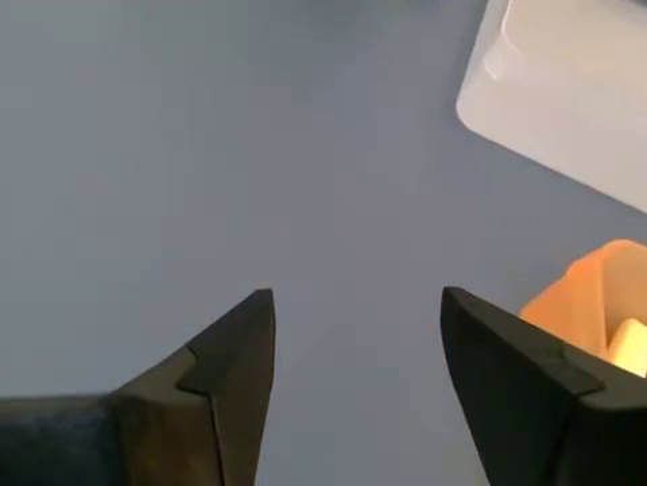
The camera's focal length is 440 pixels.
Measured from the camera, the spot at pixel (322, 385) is 21 centimeters away.
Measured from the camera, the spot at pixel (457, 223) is 26 centimeters away.
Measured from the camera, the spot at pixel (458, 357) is 9 centimeters away.
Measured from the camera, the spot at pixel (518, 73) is 24 centimeters away.
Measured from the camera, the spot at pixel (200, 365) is 7 centimeters away.
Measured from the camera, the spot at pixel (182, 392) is 6 centimeters away.
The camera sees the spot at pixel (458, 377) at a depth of 9 centimeters.
